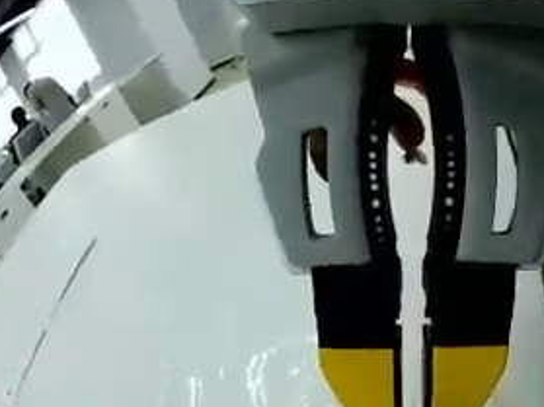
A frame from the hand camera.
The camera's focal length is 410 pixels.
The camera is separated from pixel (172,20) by 436.4 cm.
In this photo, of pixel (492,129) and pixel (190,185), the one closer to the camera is pixel (492,129).
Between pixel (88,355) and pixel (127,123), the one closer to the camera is pixel (88,355).
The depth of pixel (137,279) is 44.7 cm.
